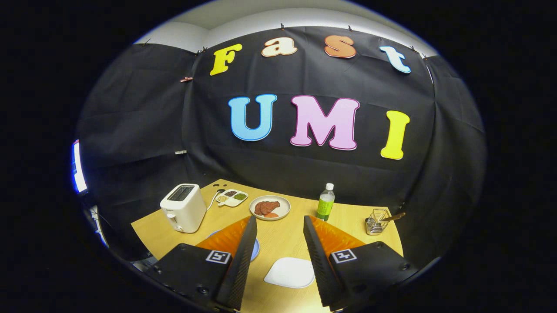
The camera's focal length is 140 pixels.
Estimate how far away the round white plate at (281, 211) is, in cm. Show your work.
True size ≈ 20.2 cm
Edges: (249, 208), (290, 208)
Apparent size = 290 − 249 = 41 px
Distance from the camera = focal length × true size ÷ apparent size = 140 × 20.2 ÷ 41 = 69.0 cm
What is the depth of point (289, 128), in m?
0.761
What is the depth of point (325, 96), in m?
0.648
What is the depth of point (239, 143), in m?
0.900
